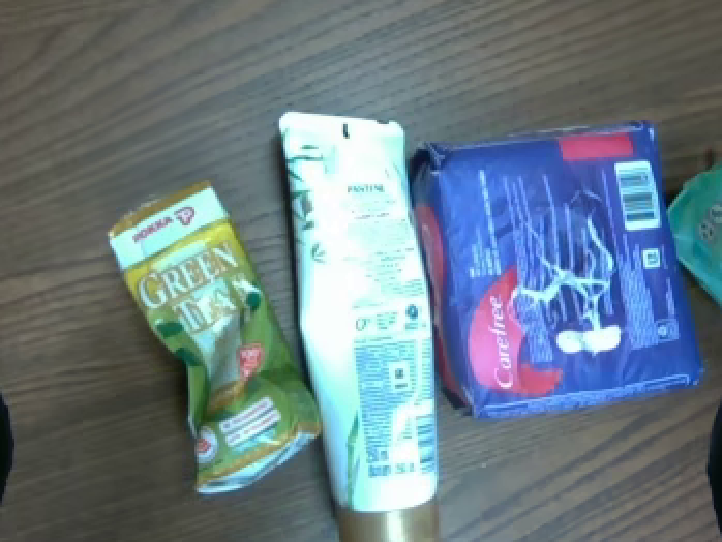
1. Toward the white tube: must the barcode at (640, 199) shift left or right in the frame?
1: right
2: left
2: left
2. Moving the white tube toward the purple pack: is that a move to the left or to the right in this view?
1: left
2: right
2: right
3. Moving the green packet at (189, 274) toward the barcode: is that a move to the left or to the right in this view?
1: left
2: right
2: right
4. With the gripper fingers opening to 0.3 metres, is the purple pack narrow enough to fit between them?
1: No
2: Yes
2: Yes
